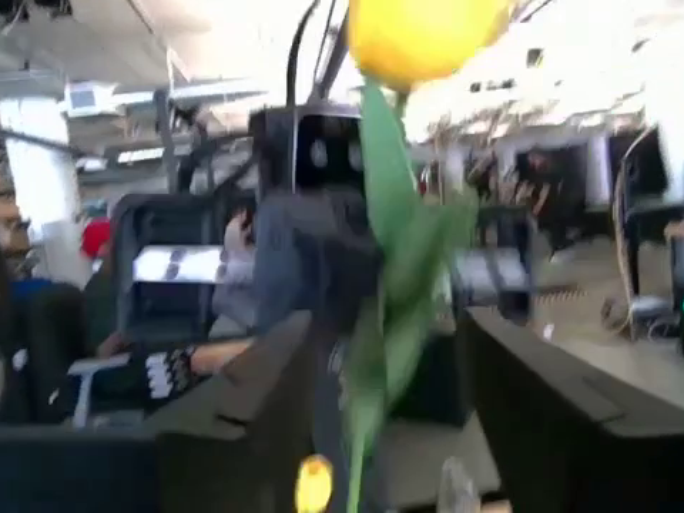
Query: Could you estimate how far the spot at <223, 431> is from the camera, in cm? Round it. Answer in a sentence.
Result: The spot at <223, 431> lies at roughly 6 centimeters from the camera.
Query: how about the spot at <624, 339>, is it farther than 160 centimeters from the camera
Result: Yes.
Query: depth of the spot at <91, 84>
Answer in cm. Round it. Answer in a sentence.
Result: The depth of the spot at <91, 84> is 450 centimeters.
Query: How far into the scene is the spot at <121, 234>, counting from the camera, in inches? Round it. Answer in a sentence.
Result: Looking through the camera, the spot at <121, 234> is about 7 inches away.
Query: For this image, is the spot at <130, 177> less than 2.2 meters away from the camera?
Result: No.
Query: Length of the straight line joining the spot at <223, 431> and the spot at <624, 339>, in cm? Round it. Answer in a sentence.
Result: distance from the spot at <223, 431> to the spot at <624, 339> is roughly 428 centimeters
